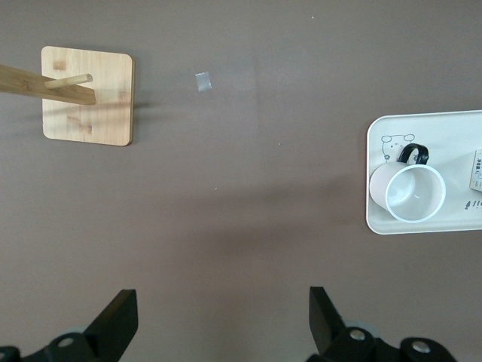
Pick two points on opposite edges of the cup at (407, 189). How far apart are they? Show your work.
Real size ≈ 9.5 cm
Opposite edges: (384, 208), (435, 169)
Size in the image = √((435 − 384)² + (208 − 169)²) = 64 px
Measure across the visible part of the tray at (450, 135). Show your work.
Real size ≈ 21.9 cm
Opposite edges: (424, 114), (424, 231)
Size in the image = 231 − 114 = 117 px
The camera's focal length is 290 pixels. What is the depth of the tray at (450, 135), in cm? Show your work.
Distance from the camera = focal length × real size / size in the image = 290 × 21.9 / 117 = 54.3 cm
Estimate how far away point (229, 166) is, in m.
0.541
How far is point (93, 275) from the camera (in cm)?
58.7
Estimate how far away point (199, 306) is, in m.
0.593
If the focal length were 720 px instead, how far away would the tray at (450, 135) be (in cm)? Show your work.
Distance from the camera = focal length × real size / size in the image = 720 × 21.9 / 117 = 134.8 cm
